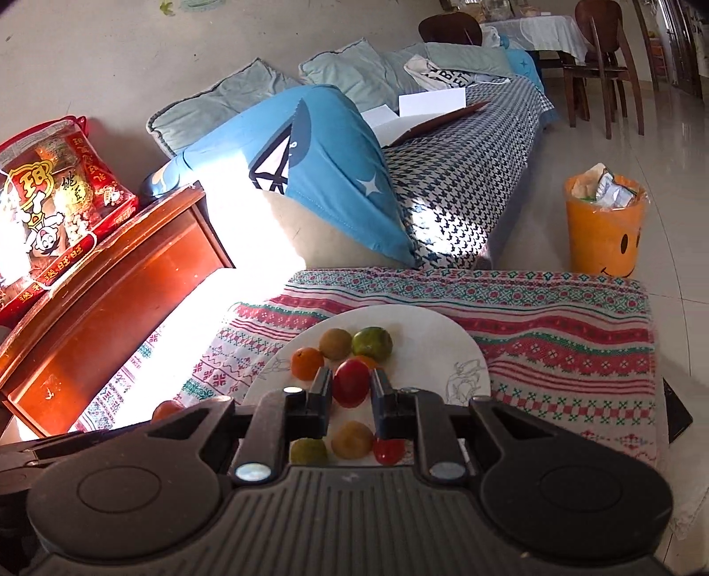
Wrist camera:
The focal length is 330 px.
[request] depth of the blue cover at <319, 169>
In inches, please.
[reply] Estimated at 12.7 inches.
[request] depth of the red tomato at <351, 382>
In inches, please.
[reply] Estimated at 5.2 inches.
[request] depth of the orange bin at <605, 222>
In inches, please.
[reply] Estimated at 18.2 inches.
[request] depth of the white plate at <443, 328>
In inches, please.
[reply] Estimated at 10.2 inches.
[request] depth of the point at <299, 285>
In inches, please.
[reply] Estimated at 16.1 inches.
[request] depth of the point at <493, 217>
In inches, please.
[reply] Estimated at 25.9 inches.
